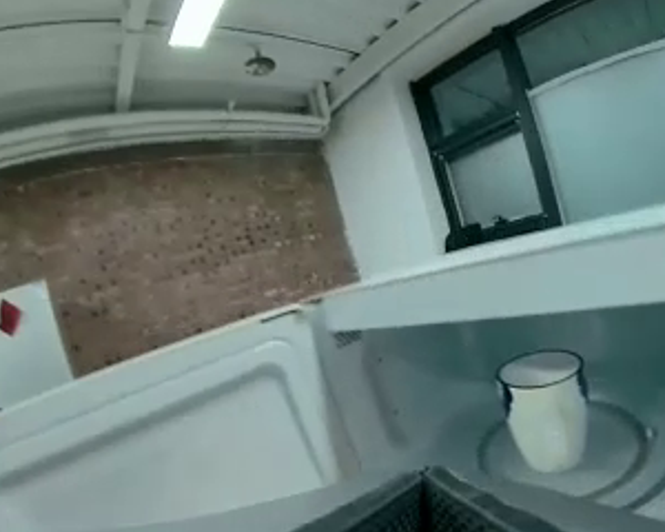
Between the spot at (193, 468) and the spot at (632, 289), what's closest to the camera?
Going with the spot at (632, 289).
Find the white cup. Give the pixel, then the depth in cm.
(544, 411), 22.0 cm
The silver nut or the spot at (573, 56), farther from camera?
I can't tell, because I don't see any silver nut.
